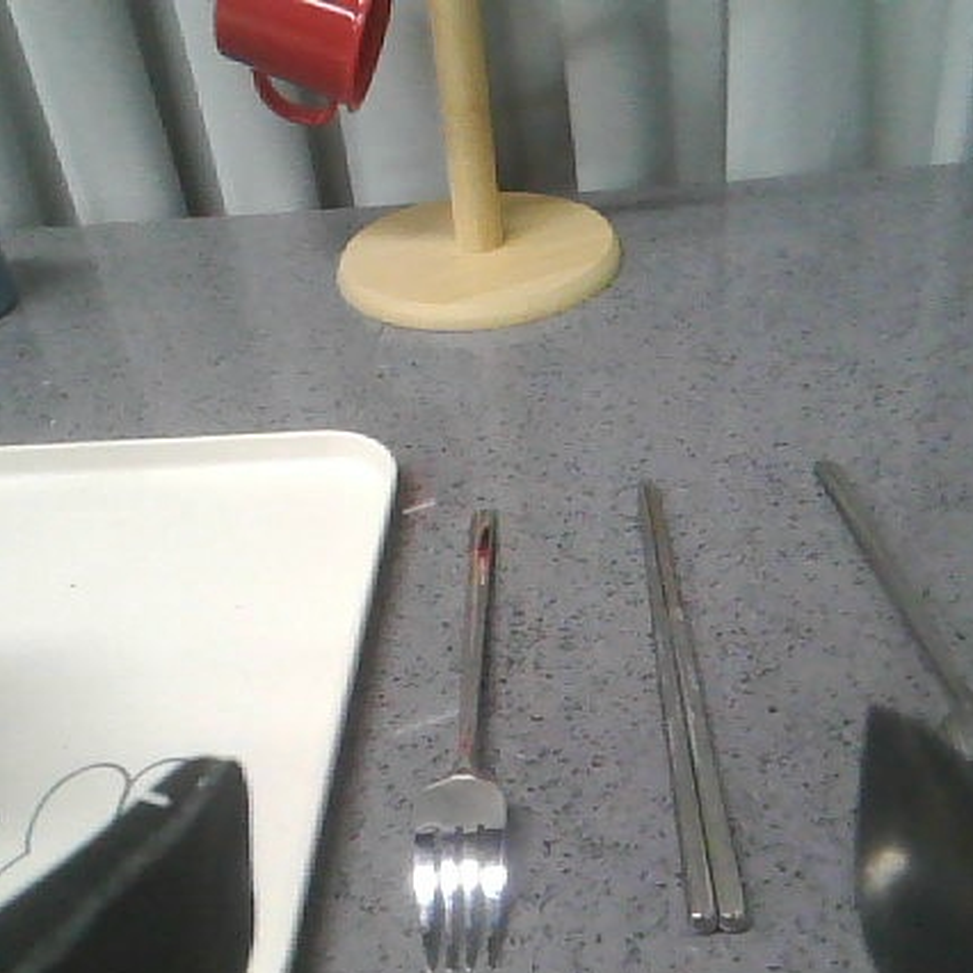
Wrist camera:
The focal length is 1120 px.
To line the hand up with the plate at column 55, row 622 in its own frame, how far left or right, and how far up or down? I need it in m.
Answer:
Left by 0.170 meters; down by 0.097 meters
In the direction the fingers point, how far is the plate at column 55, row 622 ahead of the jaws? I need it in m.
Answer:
Around 0.250 meters
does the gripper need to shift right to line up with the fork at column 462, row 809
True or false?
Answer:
False
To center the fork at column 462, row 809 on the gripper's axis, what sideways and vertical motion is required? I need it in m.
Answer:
Left by 0.025 meters; down by 0.106 meters
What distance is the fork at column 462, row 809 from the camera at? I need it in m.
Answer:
Around 0.300 meters
